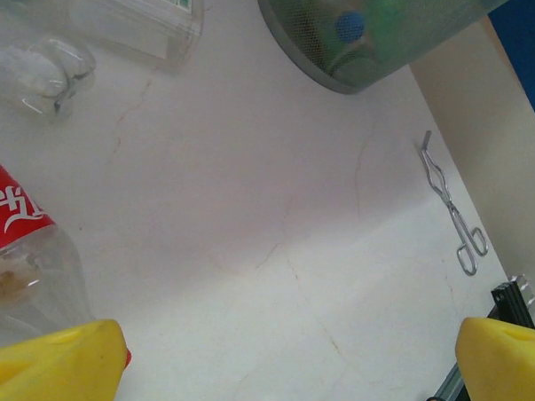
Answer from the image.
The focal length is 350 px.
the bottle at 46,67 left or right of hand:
Left.
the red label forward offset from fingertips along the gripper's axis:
75 millimeters.
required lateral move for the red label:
Left.
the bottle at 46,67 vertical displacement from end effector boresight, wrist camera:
Up: 58 millimeters.
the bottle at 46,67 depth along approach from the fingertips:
141 millimeters.
